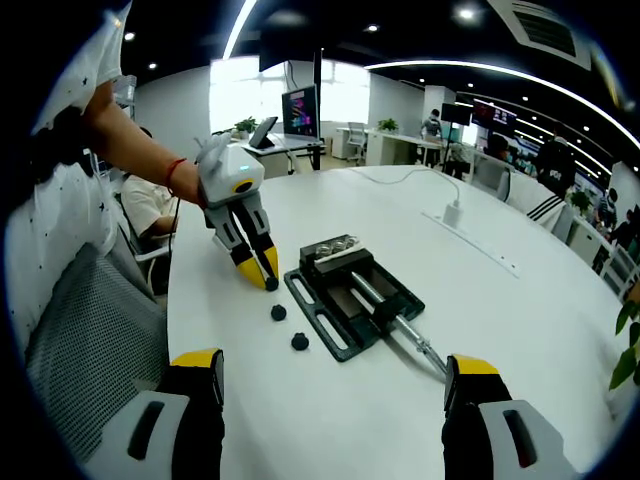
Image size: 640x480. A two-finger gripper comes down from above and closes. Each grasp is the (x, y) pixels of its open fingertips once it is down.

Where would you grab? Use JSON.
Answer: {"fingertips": [[276, 339], [327, 346]]}

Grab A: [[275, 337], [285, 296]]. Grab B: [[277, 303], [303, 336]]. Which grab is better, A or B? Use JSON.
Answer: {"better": "A", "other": "slips"}

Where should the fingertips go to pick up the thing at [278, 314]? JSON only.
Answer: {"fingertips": [[263, 317], [295, 311]]}

